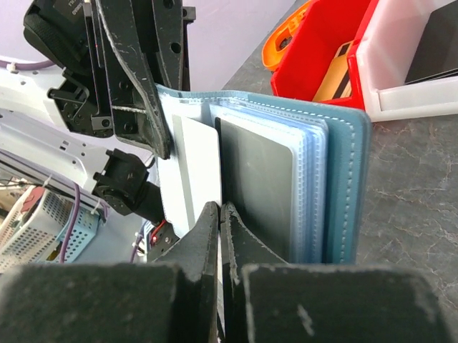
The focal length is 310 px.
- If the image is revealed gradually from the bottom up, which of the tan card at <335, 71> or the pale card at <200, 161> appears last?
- The tan card.
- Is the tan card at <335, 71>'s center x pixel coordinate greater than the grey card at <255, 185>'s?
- Yes.
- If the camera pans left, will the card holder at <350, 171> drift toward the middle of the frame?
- No.
